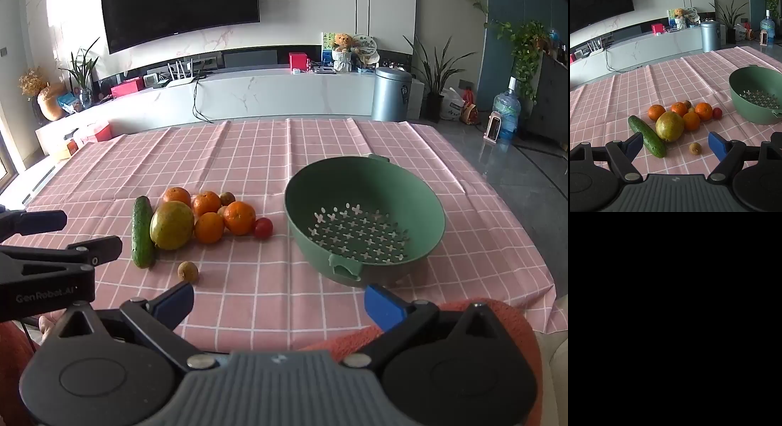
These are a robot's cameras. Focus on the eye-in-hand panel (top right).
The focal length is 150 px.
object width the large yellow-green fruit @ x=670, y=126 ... 64 mm
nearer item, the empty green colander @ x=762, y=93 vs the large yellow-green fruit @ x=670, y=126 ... the large yellow-green fruit
